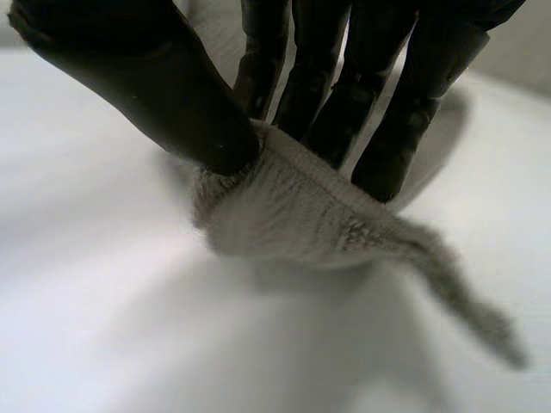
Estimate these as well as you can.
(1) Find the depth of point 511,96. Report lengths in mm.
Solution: about 519 millimeters
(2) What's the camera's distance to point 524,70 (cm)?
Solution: about 56.5 centimeters
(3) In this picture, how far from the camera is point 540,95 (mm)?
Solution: about 553 millimeters
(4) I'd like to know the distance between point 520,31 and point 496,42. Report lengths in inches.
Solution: about 1.4 inches
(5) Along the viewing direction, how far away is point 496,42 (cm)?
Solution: about 58.2 centimeters
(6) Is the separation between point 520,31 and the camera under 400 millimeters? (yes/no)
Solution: no
